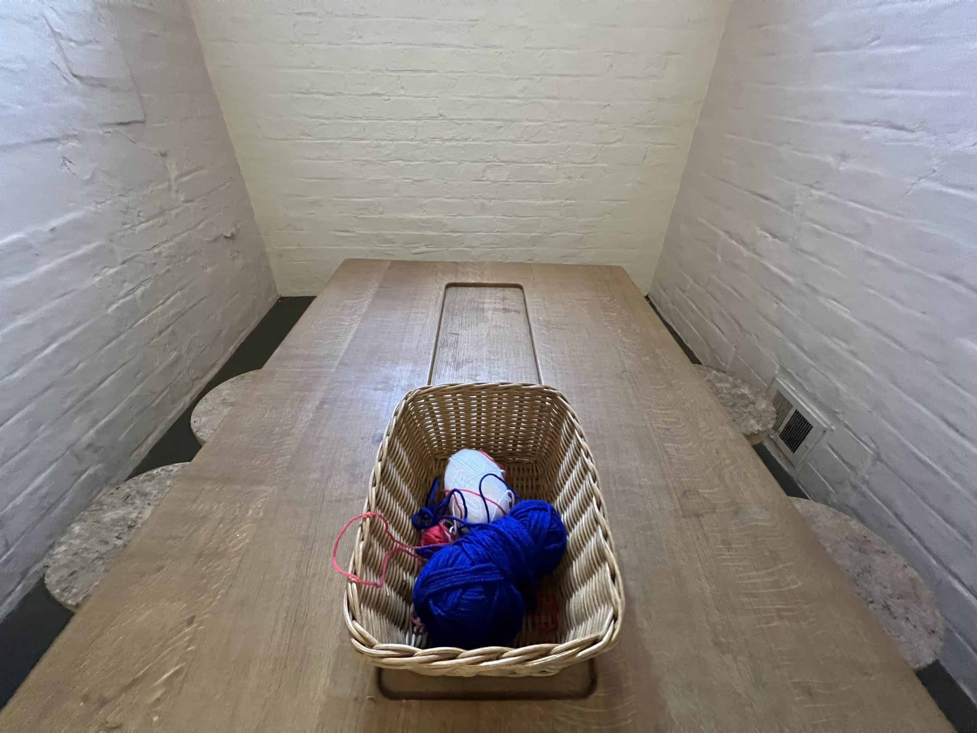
What's the minimum gripper opening that fits around the blue yarn ball at 489,578? I need it in millimeters. Roughly is fine.
90 mm
Can you tell whether the white yarn ball at 469,482 is broader than 30 mm?
Yes
How far does the white yarn ball at 469,482 lie from the point of view of this shot? I need it in millimeters. Roughly is fine.
597 mm
Need the farther of the rough stone slab at 881,580 and the blue yarn ball at 489,578 from the camera.
The rough stone slab
